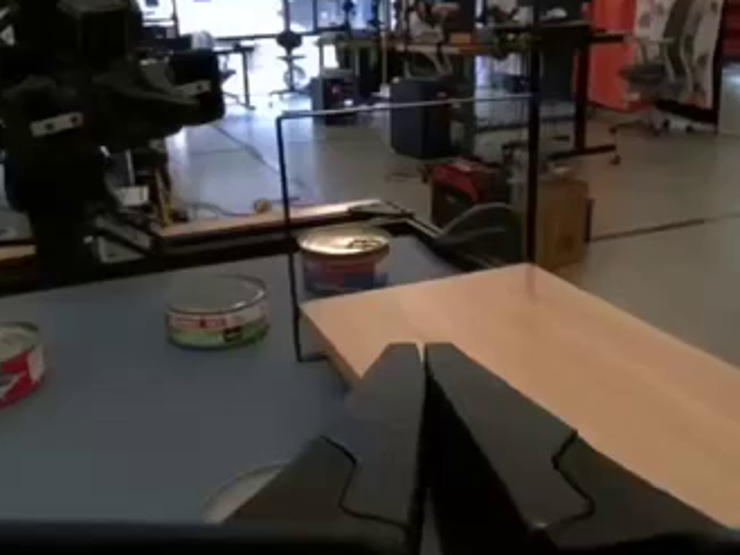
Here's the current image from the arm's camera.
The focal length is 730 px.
1. What's the distance from my viewpoint to pixel [498, 176]?
around 327.5 centimeters
2. What's the distance from my viewpoint to pixel [273, 264]?
around 76.9 centimeters
3. What's the distance from my viewpoint to pixel [457, 178]?
around 332.5 centimeters
4. What's the distance from my viewpoint to pixel [435, 335]?
around 47.6 centimeters
5. What's the distance from my viewpoint to pixel [138, 342]?
around 58.6 centimeters
